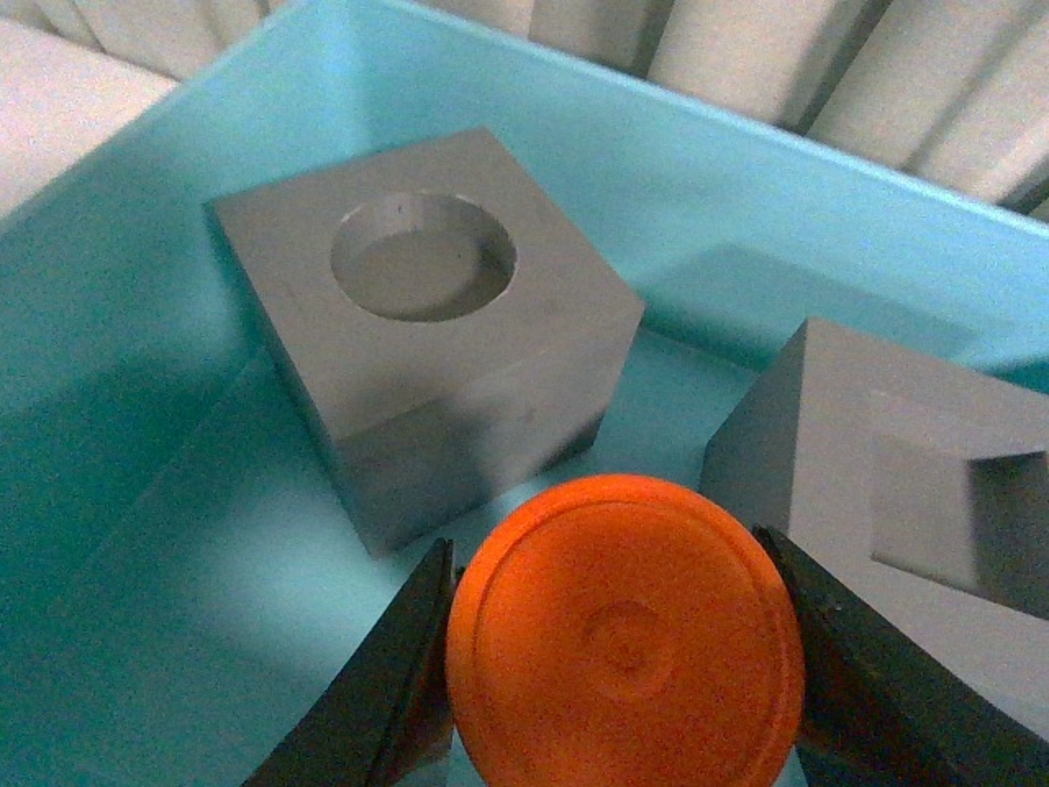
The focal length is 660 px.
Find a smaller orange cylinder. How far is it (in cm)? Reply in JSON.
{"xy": [626, 630], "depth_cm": 8.3}
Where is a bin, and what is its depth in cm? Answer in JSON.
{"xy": [131, 328], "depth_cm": 18.3}
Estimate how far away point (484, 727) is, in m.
0.076
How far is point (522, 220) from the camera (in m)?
0.192
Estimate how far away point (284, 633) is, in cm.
19.9
